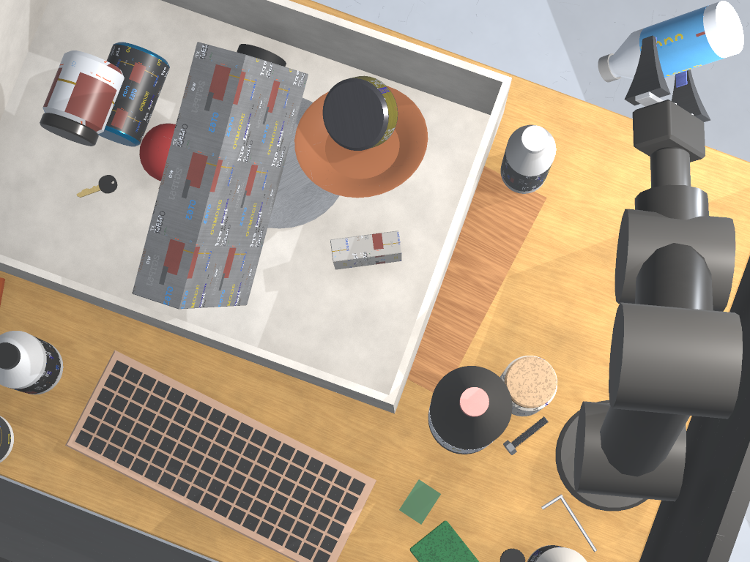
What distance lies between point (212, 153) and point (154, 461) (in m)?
0.424

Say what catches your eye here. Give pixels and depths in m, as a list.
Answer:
- can [359, 113]: 1.894 m
- plate [363, 165]: 1.927 m

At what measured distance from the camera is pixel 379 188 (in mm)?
1897

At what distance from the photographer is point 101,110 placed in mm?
1905

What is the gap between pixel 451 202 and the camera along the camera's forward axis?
6.653ft

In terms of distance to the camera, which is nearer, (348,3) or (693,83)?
(693,83)

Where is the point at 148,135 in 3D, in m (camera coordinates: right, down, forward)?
(-0.275, -0.177, 1.983)

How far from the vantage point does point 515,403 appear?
186.5 centimetres

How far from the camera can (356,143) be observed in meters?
1.904

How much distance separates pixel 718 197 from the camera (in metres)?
2.025

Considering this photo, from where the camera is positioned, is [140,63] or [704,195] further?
[140,63]

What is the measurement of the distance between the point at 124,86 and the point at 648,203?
65.4 cm

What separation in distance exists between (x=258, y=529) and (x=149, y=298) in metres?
0.345

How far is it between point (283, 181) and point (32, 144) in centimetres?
32.3

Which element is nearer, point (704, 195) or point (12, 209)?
point (704, 195)

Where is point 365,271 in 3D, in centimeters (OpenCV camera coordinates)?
(-1.1, -1.1, 201.8)

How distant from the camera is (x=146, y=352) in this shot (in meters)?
2.012

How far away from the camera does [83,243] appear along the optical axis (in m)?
2.030
